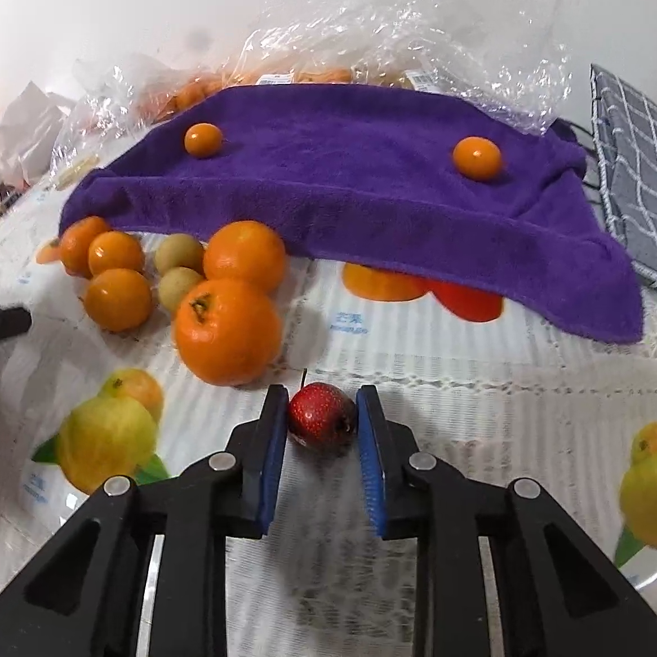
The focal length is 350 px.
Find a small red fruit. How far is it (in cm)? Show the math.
Pixel: (319, 421)
Endpoints: (310, 448), (332, 385)
Apparent size = sqrt((332 - 310)^2 + (448 - 385)^2) = 67 px
Actual size: about 2.2 cm
Distance from the camera = focal length * actual size / apparent size = 350 * 2.2 / 67 = 11.5 cm
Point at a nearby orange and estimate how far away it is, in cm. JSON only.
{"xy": [228, 338], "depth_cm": 11.5}
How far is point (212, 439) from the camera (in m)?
0.122
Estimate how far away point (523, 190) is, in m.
0.206
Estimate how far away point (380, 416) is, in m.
0.098
